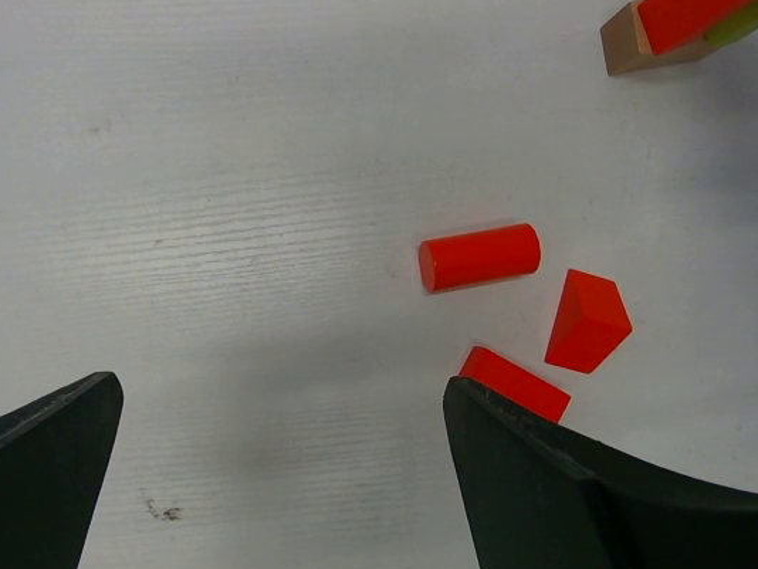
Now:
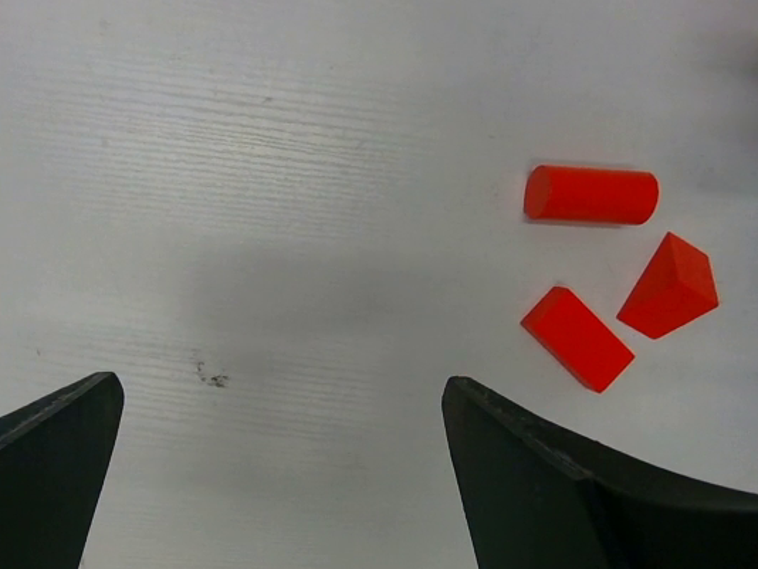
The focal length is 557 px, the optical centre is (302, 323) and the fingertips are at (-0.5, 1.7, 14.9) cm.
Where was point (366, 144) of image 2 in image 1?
[258, 259]
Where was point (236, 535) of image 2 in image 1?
out of view
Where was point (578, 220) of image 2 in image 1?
[473, 283]
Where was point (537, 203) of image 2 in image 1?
[429, 277]
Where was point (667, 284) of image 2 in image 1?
[580, 319]
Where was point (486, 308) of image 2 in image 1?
[414, 384]
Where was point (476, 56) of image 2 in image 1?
[338, 157]
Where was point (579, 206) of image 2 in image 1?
[467, 271]
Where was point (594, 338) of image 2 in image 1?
[525, 387]
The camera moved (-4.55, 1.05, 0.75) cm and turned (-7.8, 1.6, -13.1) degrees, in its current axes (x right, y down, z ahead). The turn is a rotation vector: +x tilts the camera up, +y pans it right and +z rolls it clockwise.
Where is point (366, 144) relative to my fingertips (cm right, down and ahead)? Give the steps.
In image 1: (258, 259)
Lens distortion: small
With the camera's turn undone = (258, 259) rotated by (7.8, -1.6, 13.1) degrees = (266, 170)
Disparity in x = 266 - 366 = -100 px
Pixels from centre = 266 - 302 = -36 px
Depth = (focal length * move right - pixels from centre * move ahead) / disparity = (557 * (-4.55) - (-36) * 0.75) / (-100) = (-2534.35 - (-27)) / (-100) = -2507.35 / (-100) = 25.1 cm
Right of the camera = (x - centre x) * depth / focal length = (366 - 302) * 25.1 / 557 = 2.9 cm
Down from the camera = (y - centre y) * depth / focal length = (144 - 323) * 25.1 / 557 = -8.1 cm
Offset = (right, down, depth) - fingertips = (2.9, -8.1, 25.1) - (-0.5, 1.7, 14.9) = (3.4, -9.8, 10.2) cm
Between the fingers? no
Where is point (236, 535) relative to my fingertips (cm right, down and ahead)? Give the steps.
In image 1: out of view, so can't triangulate
Estimated depth ≈ 27.9 cm
Right of the camera = (x - centre x) * depth / focal length = (236 - 302) * 27.9 / 557 = -3.3 cm
Down from the camera = (y - centre y) * depth / focal length = (535 - 323) * 27.9 / 557 = 10.6 cm
Offset = (right, down, depth) - fingertips = (-3.3, 10.6, 27.9) - (-0.5, 1.7, 14.9) = (-2.8, 8.9, 13.0) cm
Between the fingers? no
